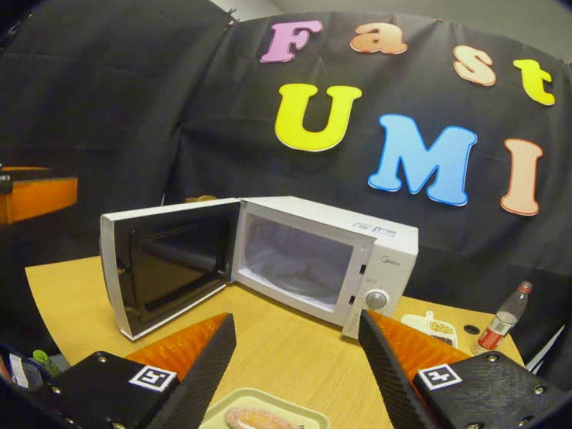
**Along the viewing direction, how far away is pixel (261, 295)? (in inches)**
22.2 in.

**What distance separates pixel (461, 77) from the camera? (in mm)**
597 mm.

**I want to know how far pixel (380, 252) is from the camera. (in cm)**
38.8 cm.

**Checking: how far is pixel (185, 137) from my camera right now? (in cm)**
103.0 cm.

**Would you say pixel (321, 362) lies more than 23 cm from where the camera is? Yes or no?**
Yes.

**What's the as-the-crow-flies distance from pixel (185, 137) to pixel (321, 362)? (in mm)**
1105 mm.

